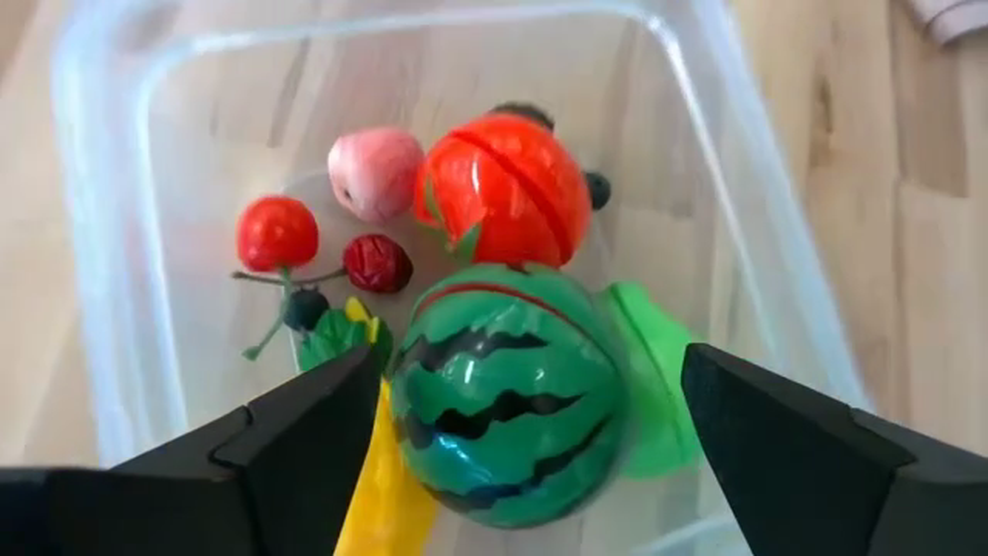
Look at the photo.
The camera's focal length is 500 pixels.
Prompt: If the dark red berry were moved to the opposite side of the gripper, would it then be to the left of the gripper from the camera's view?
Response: No

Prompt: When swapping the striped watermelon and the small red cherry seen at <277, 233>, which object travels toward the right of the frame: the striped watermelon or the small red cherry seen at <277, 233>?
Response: The small red cherry

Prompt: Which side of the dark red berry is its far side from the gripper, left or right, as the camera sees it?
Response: Left

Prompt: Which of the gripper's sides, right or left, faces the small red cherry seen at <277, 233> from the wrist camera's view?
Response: Left

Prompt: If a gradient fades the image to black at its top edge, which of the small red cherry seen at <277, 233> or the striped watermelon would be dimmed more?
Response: The small red cherry

